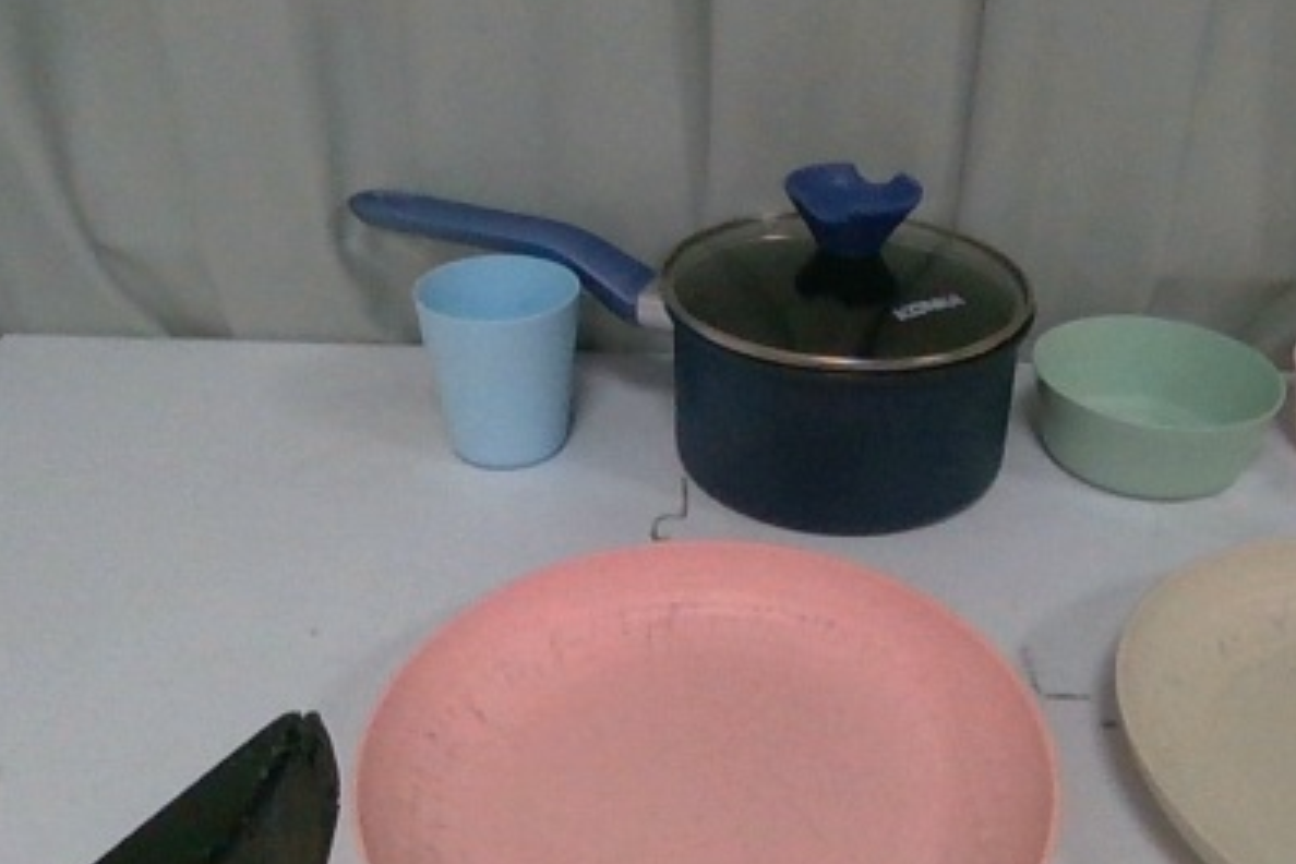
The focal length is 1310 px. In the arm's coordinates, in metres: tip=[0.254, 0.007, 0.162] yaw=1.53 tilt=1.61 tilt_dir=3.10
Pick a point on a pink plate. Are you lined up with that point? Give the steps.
Pink plate: at (711, 800)
Spot straight below the gripper: below the image
Gap right in the image ≈ -0.002 m
Gap up in the image ≈ 0.256 m
Image right, in the arm's axes = (cos(yaw), sin(yaw)) = (cos(1.53), sin(1.53)) = (0.041, 0.999)
Image up, in the arm's axes = (-sin(yaw), cos(yaw)) = (-0.999, 0.041)
Move = gap right × image right + gap up × image up = -0.002 × (0.041, 0.999) + 0.256 × (-0.999, 0.041) = (-0.256, 0.008) m
Goal = tip + move = (0.254, 0.007) + (-0.256, 0.008) = (-0.002, 0.015) m
Length of the move = √((-0.256)² + 0.008²) = 0.256 m
Lined up (within 0.02 m)? 0.256 ≥ 0.02, so no
